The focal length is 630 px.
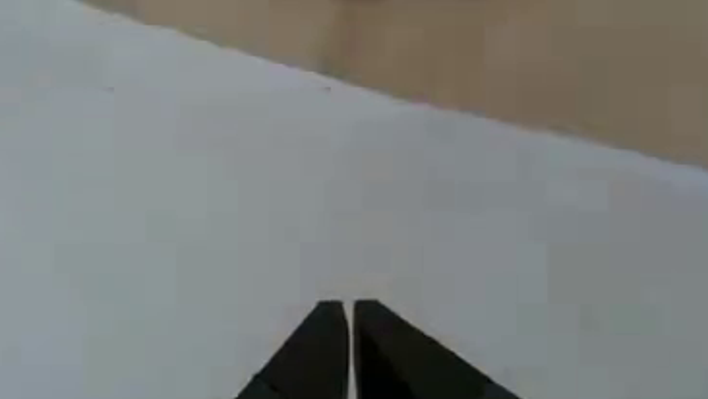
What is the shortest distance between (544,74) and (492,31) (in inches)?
0.56

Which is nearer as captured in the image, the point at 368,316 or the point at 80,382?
the point at 368,316

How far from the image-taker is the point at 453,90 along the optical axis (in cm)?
14.3

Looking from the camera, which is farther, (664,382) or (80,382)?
(80,382)

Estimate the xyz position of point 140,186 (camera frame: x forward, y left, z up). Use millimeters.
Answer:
(160, 56, 3)

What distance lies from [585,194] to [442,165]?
0.030m

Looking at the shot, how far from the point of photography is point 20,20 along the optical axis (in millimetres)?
164

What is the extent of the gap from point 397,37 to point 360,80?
0.040 ft

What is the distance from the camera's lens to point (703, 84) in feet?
0.438

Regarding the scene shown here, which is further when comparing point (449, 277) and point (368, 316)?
point (449, 277)

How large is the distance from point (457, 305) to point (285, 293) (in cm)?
4.1

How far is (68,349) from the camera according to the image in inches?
6.58

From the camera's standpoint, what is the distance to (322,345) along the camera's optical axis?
85 mm

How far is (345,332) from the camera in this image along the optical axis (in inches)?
3.60

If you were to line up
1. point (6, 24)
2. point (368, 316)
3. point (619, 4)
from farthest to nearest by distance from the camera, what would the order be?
point (6, 24) > point (619, 4) > point (368, 316)

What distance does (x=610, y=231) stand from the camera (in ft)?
0.454

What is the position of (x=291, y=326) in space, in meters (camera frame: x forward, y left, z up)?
(0.154, 0.016, -0.031)

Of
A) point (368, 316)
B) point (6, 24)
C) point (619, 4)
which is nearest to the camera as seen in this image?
point (368, 316)

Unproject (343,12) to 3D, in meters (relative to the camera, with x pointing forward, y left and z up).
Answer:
(0.146, 0.003, 0.043)

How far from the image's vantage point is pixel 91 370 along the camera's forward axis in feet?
0.545

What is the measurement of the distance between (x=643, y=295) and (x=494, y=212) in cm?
3.4

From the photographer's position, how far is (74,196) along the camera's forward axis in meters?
0.164

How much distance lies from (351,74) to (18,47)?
9.4 cm
